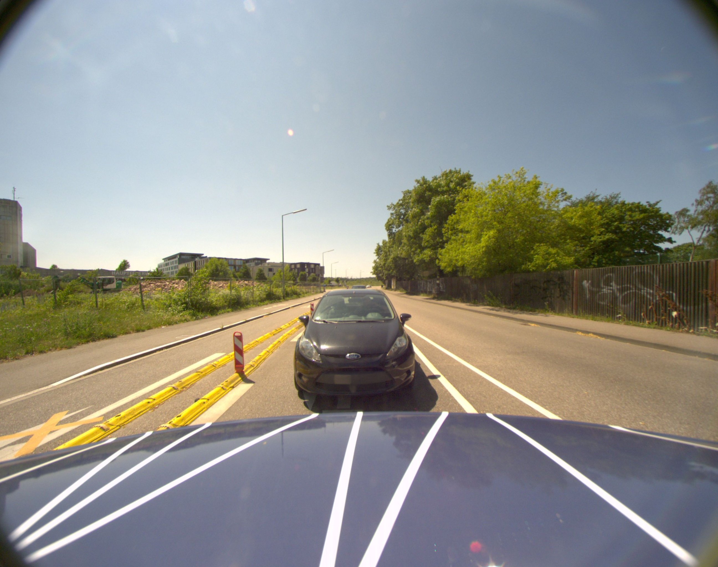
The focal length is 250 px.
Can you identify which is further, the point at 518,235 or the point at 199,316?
the point at 518,235

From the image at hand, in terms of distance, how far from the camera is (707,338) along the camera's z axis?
6.40 metres

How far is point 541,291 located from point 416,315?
6320 millimetres

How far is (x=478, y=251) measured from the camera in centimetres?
1358

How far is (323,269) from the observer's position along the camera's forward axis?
46.4 metres

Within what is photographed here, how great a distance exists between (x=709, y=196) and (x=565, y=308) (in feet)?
216

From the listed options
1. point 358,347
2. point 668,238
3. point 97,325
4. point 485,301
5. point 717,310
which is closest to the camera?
point 358,347

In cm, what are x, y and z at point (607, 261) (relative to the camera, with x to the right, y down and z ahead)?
(4355, -436, 4442)

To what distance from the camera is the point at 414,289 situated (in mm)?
36821

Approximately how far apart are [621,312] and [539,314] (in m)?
3.30

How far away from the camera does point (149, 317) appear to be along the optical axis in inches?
452

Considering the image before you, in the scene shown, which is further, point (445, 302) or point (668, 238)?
point (668, 238)

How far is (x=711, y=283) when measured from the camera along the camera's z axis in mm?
6892

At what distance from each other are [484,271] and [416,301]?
930 cm

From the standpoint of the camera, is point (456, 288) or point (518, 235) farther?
point (456, 288)

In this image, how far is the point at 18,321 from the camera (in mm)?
11061

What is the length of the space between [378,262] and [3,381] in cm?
5884

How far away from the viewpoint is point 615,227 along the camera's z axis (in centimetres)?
5086

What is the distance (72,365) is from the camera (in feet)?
17.8

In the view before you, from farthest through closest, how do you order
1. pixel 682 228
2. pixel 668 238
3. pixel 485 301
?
pixel 682 228
pixel 668 238
pixel 485 301

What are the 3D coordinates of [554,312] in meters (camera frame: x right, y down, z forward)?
(9.19, 1.24, 11.97)

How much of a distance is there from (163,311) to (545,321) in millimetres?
17161

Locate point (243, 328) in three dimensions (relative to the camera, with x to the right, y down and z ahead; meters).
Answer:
(-4.71, 1.71, 10.15)
